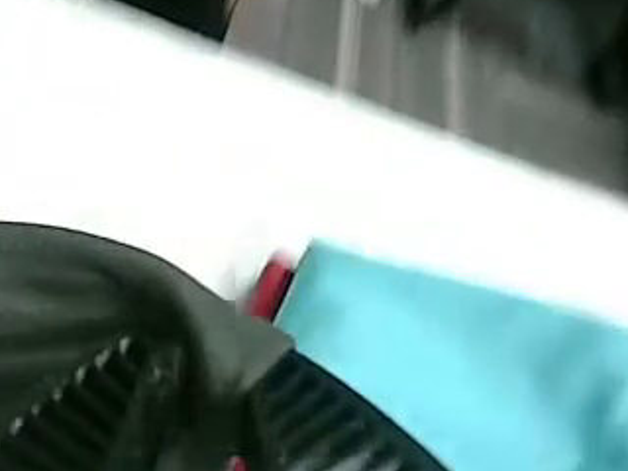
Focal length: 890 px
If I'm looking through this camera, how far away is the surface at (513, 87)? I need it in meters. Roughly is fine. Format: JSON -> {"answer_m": 1.75}
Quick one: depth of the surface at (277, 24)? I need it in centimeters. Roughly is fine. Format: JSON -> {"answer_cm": 159}
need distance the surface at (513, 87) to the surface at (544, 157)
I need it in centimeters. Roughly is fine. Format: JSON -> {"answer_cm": 16}
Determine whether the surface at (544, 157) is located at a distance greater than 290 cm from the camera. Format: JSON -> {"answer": false}
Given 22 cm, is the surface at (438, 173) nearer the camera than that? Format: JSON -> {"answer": false}
